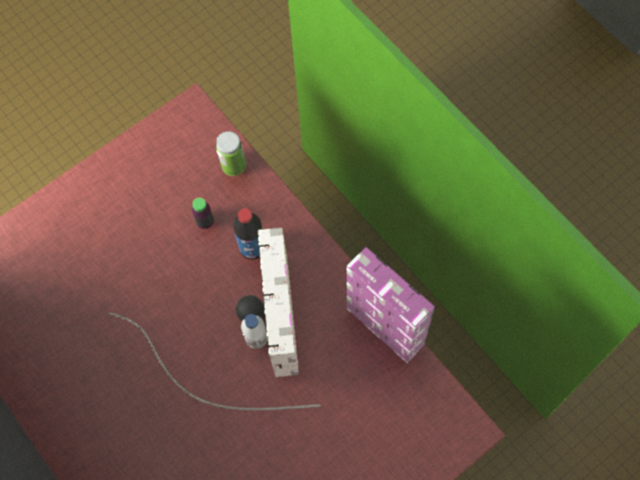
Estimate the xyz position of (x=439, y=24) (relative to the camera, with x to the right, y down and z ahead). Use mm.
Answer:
(435, -785, 3477)

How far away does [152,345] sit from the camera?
223.5 centimetres

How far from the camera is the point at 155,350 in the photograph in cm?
223.1

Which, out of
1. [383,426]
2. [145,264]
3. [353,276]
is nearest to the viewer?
[353,276]

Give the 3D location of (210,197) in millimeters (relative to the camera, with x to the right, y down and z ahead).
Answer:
(-273, -106, 2378)

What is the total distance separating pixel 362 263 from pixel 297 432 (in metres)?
0.441

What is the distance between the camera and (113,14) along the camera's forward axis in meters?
3.532

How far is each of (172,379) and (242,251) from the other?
13.47 inches

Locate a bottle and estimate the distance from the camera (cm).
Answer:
[254, 331], 212.8 cm

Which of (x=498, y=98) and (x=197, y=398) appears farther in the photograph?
(x=498, y=98)

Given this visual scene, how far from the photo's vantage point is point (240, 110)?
3.366m

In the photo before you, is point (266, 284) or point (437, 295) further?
point (437, 295)

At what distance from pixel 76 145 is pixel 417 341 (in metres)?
1.718

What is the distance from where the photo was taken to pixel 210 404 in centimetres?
218.0

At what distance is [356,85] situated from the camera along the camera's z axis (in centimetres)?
249.1

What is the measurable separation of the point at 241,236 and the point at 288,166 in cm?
112.5

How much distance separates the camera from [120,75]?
3.433m

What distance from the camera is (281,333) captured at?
2039mm
